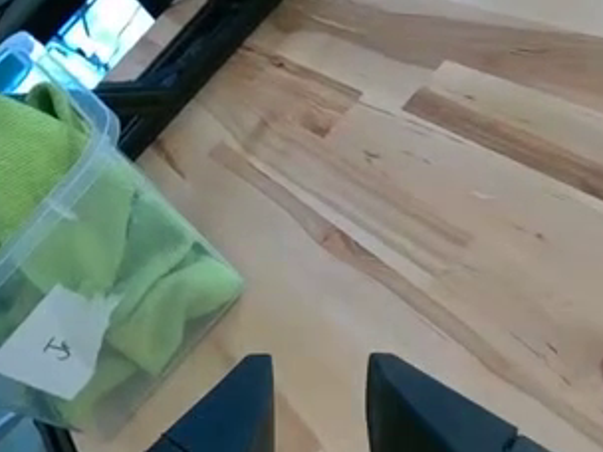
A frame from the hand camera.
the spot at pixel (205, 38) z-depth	23.5 inches
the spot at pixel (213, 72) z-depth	23.4 inches
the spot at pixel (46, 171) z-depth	13.1 inches
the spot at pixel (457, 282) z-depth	13.3 inches
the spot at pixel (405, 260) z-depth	14.3 inches
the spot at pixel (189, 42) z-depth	24.0 inches
